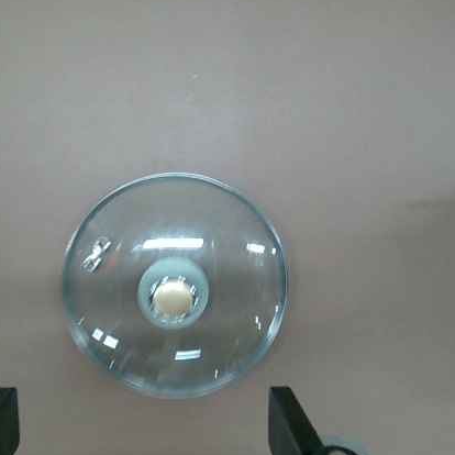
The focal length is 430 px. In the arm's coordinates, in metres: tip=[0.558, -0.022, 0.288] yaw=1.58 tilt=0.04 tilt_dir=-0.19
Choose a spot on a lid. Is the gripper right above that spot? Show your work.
Lid: at (177, 284)
Where the gripper would land: (164, 260)
Offset right in the image ~ 0.014 m
Offset up in the image ~ -0.019 m
Image right, in the arm's axes = (cos(yaw), sin(yaw)) = (cos(1.58), sin(1.58)) = (-0.009, 1.000)
Image up, in the arm's axes = (-sin(yaw), cos(yaw)) = (-1.000, -0.009)
Move = offset right * image right + offset up * image up = 0.014 * (-0.009, 1.000) + (-0.019) * (-1.000, -0.009) = (0.019, 0.014) m
Goal = tip + move = (0.558, -0.022) + (0.019, 0.014) = (0.577, -0.008) m
Distance to move = sqrt(0.019**2 + 0.014**2) = 0.024 m
Lined up (within 0.02 m)? 0.024 >= 0.02, so no
